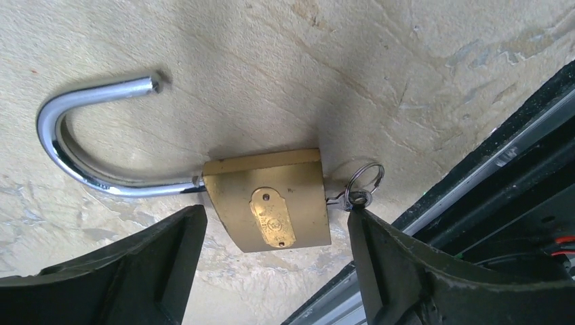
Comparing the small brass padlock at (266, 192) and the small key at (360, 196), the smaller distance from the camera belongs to the small brass padlock.
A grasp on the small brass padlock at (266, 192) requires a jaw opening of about 2.0 inches.
